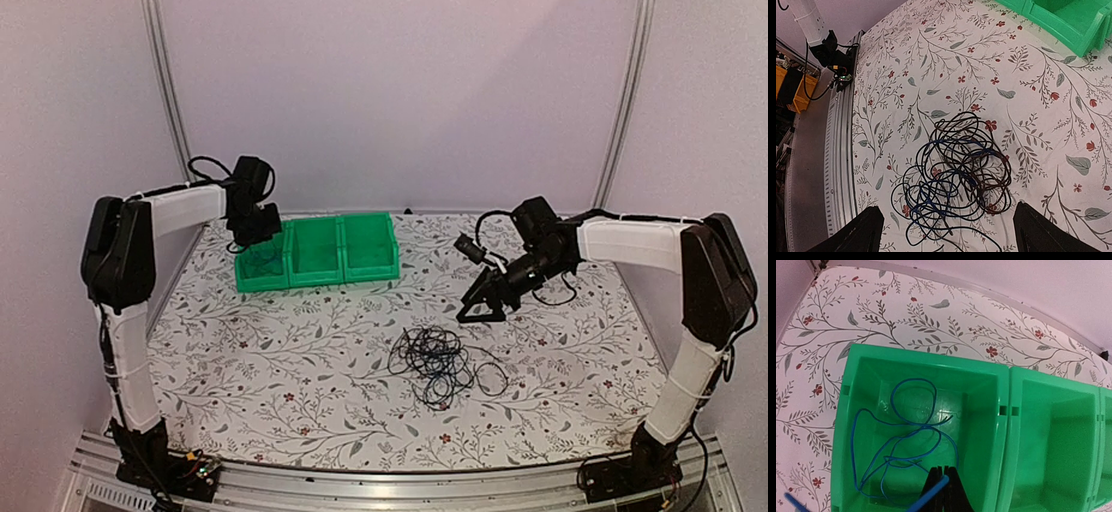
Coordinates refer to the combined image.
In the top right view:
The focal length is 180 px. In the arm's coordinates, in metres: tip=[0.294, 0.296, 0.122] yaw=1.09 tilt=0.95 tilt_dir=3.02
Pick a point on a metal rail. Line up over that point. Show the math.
Metal rail: pixel (839, 157)
Going straight down, the gripper lands at: (991, 206)
Gap right in the picture ~ -0.330 m
Gap up in the picture ~ 0.094 m
Picture right, in the arm's axes = (cos(yaw), sin(yaw)) = (cos(1.09), sin(1.09)) = (0.462, 0.887)
Picture up, in the arm's axes = (-sin(yaw), cos(yaw)) = (-0.887, 0.462)
Move = gap right * picture right + gap up * picture up = -0.330 * (0.462, 0.887) + 0.094 * (-0.887, 0.462) = (-0.236, -0.249) m
New position = tip + move = (0.294, 0.296) + (-0.236, -0.249) = (0.058, 0.047) m
Distance to move = sqrt((-0.236)**2 + (-0.249)**2) = 0.343 m
Lined up to begin with (within 0.02 m)? 0.343 >= 0.02, so no
